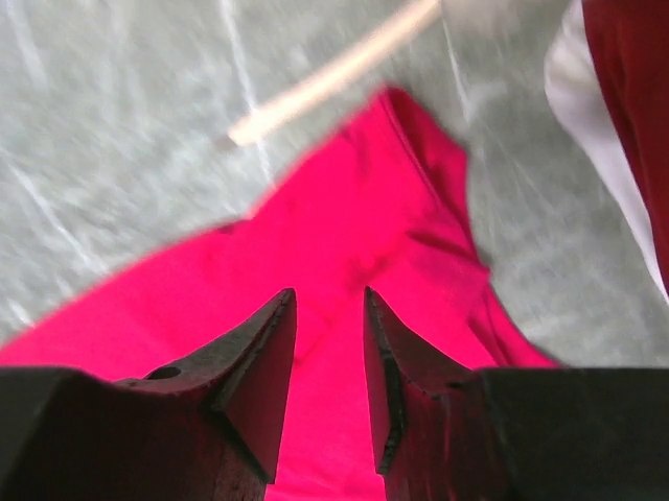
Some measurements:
[request] is the pale thin stick near (335, 73) behind the darker red t-shirt near (627, 94) depth-wise
Yes or no?
[reply] Yes
[request] What's the distance from my viewpoint to the point at (210, 69)? Reply in plain English.
[reply] Approximately 24.0 cm.
[request] Could you estimate how far the point at (222, 319) is from the camera? Reply in plain English.
[reply] Estimated at 28.2 cm.
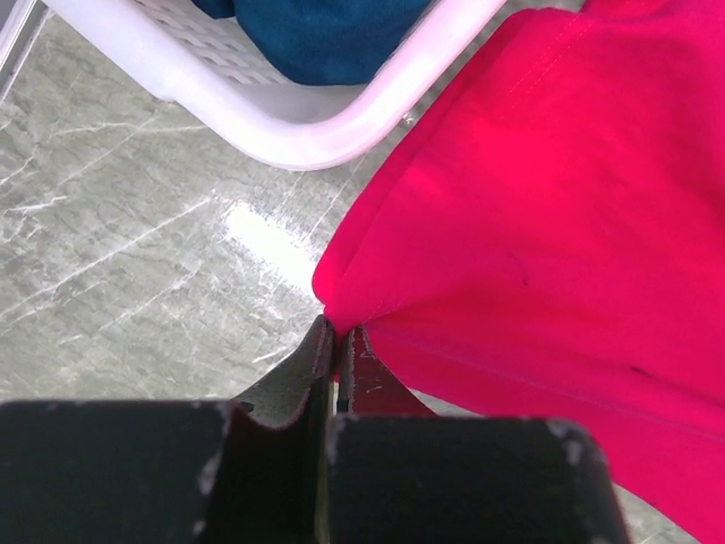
[request] is the point at (253, 218) behind the red cloth near (544, 204) depth-wise
Yes or no?
[reply] Yes
[request] What's the distance from my viewpoint to the point at (597, 62)? Reply in plain English.
[reply] Approximately 20.6 cm.
[request] Could you estimate how far the point at (484, 153) is from the camera? Reply in plain English.
[reply] Estimated at 21.7 cm.
